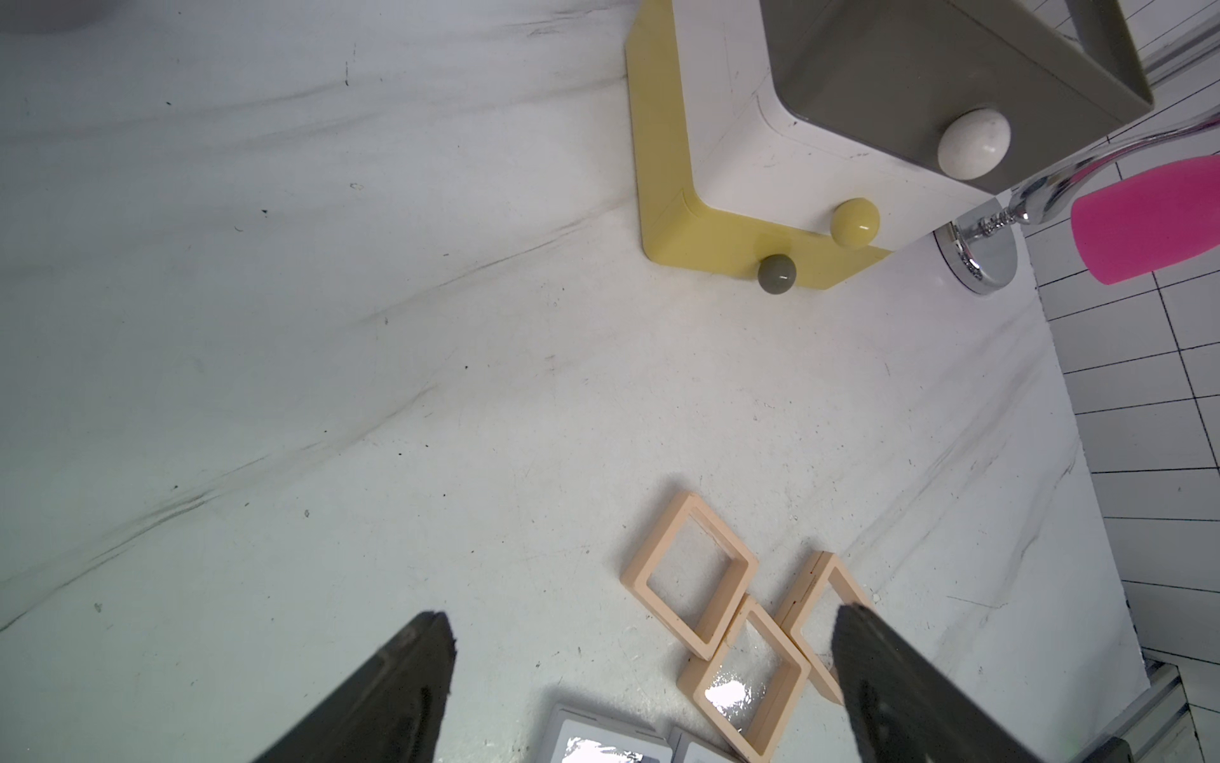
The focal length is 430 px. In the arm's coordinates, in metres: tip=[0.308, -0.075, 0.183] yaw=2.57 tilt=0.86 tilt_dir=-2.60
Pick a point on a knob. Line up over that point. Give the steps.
Knob: at (976, 138)
Spot straight below the gripper: (496, 559)
Offset right in the image ≈ 0.179 m
Offset up in the image ≈ 0.185 m
Image right, in the arm's axes = (cos(yaw), sin(yaw)) = (cos(2.57), sin(2.57)) = (-0.841, 0.541)
Image up, in the arm's axes = (-sin(yaw), cos(yaw)) = (-0.541, -0.841)
Move = offset right · image right + offset up · image up = 0.179 · (-0.841, 0.541) + 0.185 · (-0.541, -0.841) = (-0.251, -0.059) m
Target = tip + move = (0.308, -0.075) + (-0.251, -0.059) = (0.057, -0.134) m
Length of the move = √((-0.251)² + (-0.059)²) = 0.258 m
Lined up before moving (within 0.02 m)? 0.258 ≥ 0.02, so no
